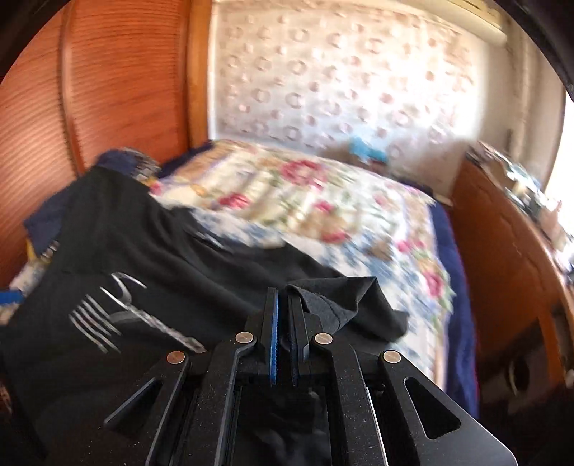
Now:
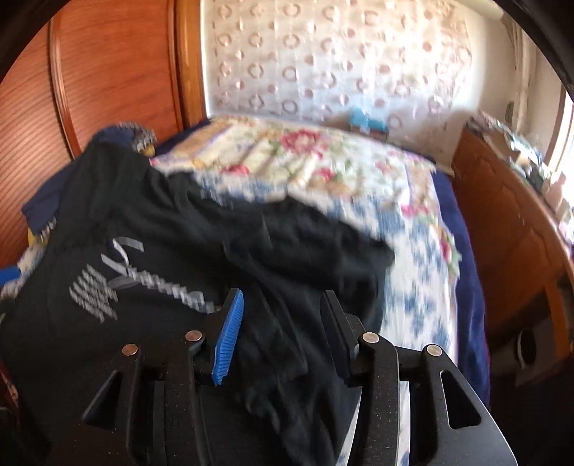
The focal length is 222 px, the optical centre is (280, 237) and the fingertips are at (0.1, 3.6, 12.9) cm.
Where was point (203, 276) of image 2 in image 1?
[199, 322]
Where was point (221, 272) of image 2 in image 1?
[216, 320]
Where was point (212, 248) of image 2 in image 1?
[209, 294]
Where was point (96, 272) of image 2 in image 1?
[97, 304]
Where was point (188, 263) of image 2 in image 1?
[185, 308]
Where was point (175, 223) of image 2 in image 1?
[174, 263]
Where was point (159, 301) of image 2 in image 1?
[161, 340]
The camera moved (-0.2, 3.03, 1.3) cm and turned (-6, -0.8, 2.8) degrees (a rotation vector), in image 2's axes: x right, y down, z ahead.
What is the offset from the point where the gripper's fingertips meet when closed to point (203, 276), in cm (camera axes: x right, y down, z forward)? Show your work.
In image 1: (199, 322)
Lens distortion: too large to triangulate
Depth by eye ~ 20.5 cm
Right of the camera ~ -7.5 cm
Down from the camera ~ 3.8 cm
Offset = (right, down, depth) - fingertips = (-7.5, 3.8, 20.5) - (0.1, 3.6, 12.9) = (-7.6, 0.2, 7.6) cm
Between the fingers? no
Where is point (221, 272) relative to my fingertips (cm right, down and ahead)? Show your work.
In image 1: (216, 320)
Lens distortion: too large to triangulate
Depth by eye ~ 20.8 cm
Right of the camera ~ -5.7 cm
Down from the camera ~ 3.4 cm
Offset = (right, down, depth) - fingertips = (-5.7, 3.4, 20.8) - (0.1, 3.6, 12.9) = (-5.8, -0.2, 7.9) cm
Between the fingers? no
